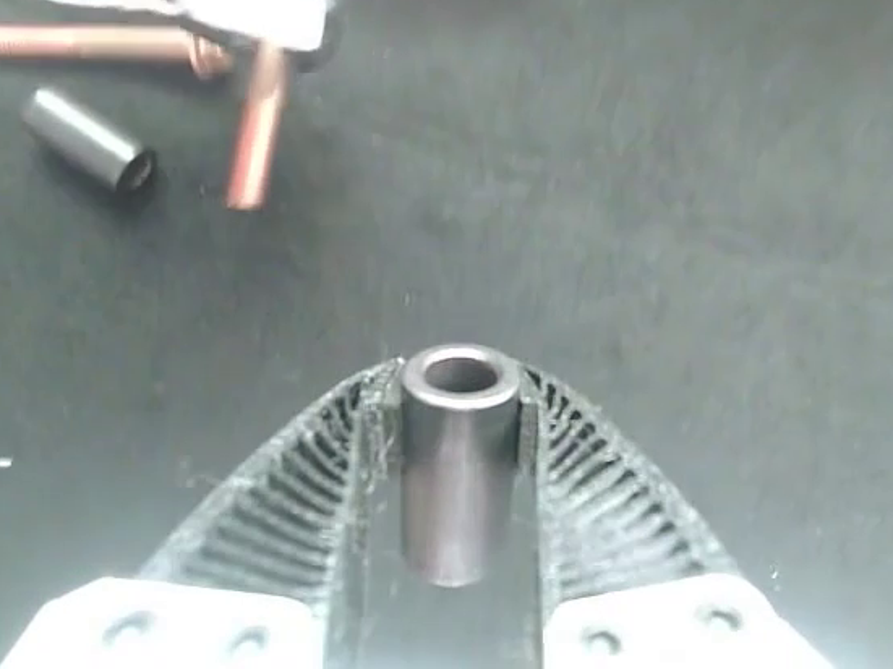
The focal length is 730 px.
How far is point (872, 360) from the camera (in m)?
0.25
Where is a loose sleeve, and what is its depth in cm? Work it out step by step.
Location: (91, 138)
Endpoints: (73, 167), (103, 121)
Size in the image = sqrt((103 - 73)^2 + (167 - 121)^2) = 55 px
Physical size: about 1.7 cm
Depth = focal length * physical size / size in the image = 730 * 1.7 / 55 = 22.6 cm
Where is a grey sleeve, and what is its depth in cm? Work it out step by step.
Location: (454, 477)
Endpoints: (461, 345), (461, 585)
Size in the image = 585 - 345 = 240 px
Physical size: about 4.3 cm
Depth = focal length * physical size / size in the image = 730 * 4.3 / 240 = 13.1 cm
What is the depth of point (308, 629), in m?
0.07
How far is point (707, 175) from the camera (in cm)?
25.4
